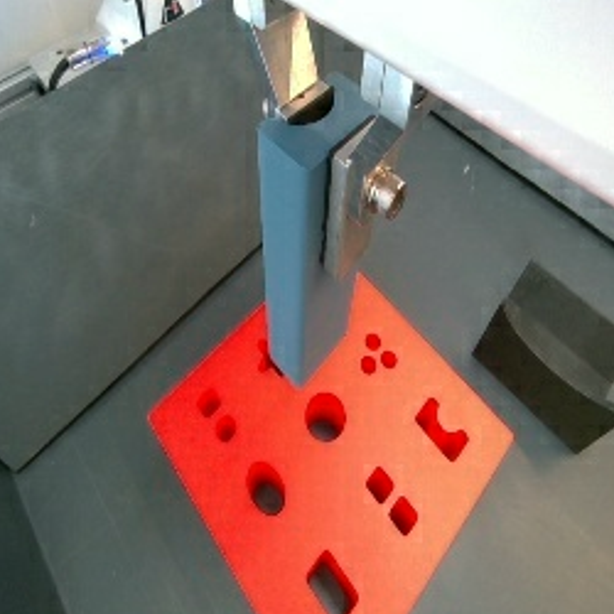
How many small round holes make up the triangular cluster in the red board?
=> Three
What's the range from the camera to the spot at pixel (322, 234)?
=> Approx. 14.5cm.
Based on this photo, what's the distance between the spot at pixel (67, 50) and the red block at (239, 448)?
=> Approx. 62.5cm.
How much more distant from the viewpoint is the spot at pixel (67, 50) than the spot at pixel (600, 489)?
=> Approx. 26.9cm.
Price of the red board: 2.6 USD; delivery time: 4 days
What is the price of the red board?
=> 2.6 USD
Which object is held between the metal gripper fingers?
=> The blue block
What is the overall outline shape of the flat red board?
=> Rectangular
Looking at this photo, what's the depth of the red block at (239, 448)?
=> Approx. 32.7cm.
